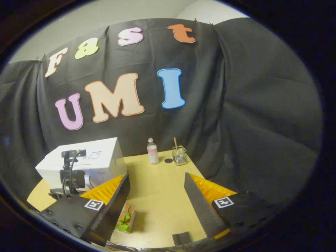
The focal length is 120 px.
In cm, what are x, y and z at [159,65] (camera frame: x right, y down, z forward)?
(-4.2, -42.8, 60.2)

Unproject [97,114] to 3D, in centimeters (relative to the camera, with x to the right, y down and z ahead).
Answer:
(-45.8, -9.2, 62.7)

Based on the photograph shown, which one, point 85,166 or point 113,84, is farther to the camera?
point 113,84

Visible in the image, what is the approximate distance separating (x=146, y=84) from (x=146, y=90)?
0.04m

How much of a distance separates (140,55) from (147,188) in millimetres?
873

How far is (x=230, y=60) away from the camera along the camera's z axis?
55.0cm

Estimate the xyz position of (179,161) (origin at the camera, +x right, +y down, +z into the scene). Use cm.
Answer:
(7.4, 24.1, 64.0)

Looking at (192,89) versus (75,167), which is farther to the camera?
(192,89)

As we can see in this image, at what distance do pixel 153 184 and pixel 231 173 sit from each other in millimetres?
705

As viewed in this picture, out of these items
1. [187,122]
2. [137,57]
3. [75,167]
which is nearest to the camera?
[75,167]

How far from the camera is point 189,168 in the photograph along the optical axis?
60.3 centimetres

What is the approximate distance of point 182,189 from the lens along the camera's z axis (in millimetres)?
447

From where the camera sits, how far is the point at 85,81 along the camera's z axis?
0.54 meters

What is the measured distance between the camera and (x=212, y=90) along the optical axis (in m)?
0.71

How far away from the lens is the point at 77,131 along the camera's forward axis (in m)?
0.63

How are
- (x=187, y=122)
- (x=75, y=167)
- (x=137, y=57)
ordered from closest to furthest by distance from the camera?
(x=75, y=167)
(x=137, y=57)
(x=187, y=122)

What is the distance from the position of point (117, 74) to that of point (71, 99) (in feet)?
1.31

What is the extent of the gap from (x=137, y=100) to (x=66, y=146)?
551mm

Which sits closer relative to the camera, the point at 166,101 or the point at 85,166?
the point at 85,166

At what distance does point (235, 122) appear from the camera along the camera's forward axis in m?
0.68

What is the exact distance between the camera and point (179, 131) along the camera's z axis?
77.8cm

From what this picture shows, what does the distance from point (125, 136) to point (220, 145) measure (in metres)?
0.75

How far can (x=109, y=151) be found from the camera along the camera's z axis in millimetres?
394
